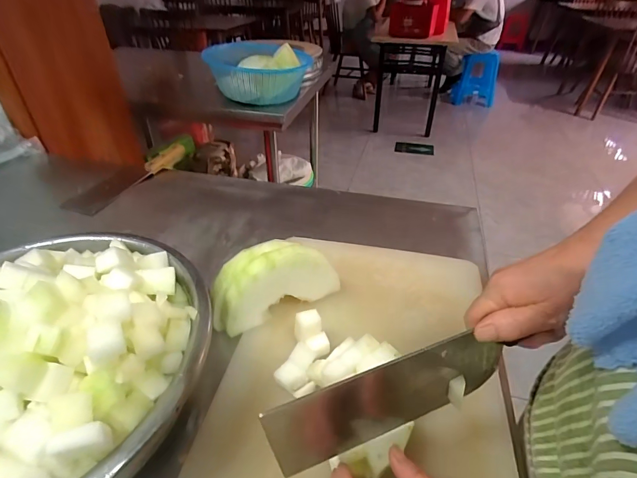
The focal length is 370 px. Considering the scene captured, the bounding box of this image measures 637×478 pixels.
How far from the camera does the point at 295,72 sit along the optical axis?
1189 mm

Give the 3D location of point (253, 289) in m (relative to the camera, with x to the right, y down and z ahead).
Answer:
(-0.078, 0.060, 0.442)

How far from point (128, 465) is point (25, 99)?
1.076m

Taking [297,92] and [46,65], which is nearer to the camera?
[46,65]

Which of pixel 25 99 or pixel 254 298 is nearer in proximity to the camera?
pixel 254 298

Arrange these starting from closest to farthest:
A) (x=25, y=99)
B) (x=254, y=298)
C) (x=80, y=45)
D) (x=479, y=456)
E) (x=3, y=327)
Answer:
(x=3, y=327) → (x=479, y=456) → (x=254, y=298) → (x=25, y=99) → (x=80, y=45)

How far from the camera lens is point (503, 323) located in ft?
0.914

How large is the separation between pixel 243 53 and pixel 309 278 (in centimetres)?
118.0

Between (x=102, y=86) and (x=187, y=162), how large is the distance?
583 millimetres

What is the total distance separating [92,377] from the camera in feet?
0.973

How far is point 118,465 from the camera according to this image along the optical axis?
0.277 metres

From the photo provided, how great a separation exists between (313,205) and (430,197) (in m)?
1.836

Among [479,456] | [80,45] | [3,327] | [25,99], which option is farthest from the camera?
[80,45]

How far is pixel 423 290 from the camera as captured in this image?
0.523 metres

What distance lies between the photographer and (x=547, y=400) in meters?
0.339

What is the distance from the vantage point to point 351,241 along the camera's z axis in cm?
61.8

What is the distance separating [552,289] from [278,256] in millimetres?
282

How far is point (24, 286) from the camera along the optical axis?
349mm

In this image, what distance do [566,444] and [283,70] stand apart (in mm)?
1151

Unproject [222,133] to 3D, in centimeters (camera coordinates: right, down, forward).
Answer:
(-52.8, -58.4, 203.9)

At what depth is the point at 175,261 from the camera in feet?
1.482

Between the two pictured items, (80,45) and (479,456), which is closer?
(479,456)

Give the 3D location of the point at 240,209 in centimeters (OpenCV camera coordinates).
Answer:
(-15.5, -5.9, 73.0)
